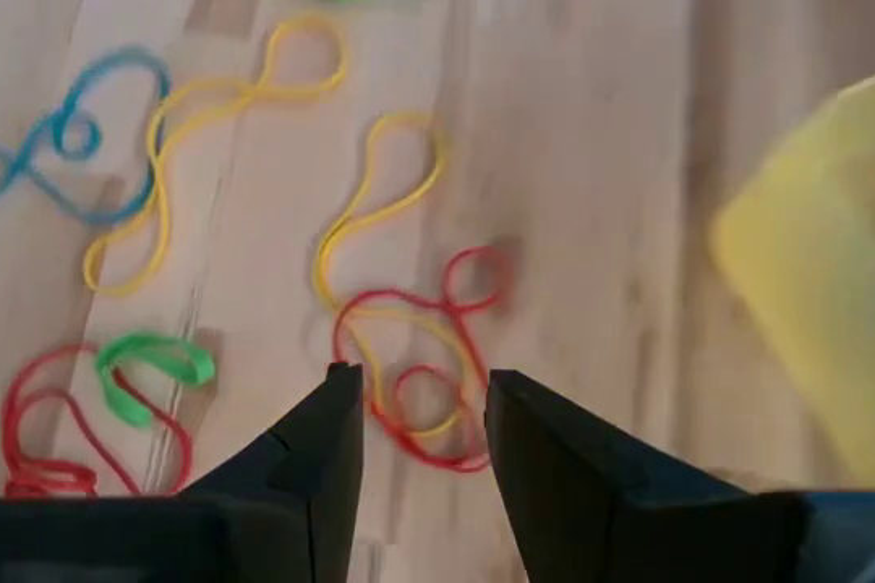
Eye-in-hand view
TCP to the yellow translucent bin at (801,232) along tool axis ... 9.5 cm
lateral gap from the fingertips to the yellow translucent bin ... 14.6 cm to the right
